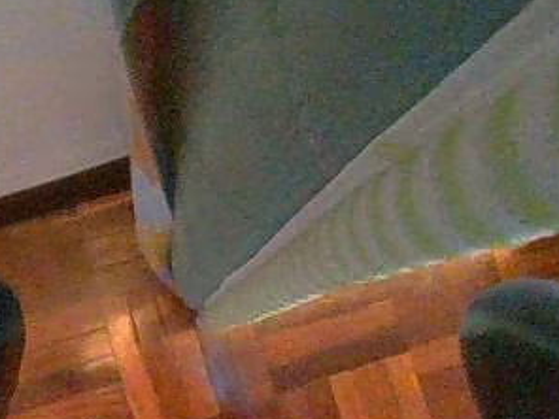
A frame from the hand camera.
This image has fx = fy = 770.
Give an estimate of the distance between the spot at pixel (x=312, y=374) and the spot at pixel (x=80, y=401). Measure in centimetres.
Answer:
20.3 cm
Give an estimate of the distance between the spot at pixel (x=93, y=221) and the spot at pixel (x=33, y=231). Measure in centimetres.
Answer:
5.3 cm
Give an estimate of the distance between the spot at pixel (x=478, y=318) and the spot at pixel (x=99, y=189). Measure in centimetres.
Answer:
56.4 cm
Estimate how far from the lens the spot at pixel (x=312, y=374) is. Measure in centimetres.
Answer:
66.8 cm
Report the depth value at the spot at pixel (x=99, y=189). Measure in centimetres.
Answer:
63.9 cm
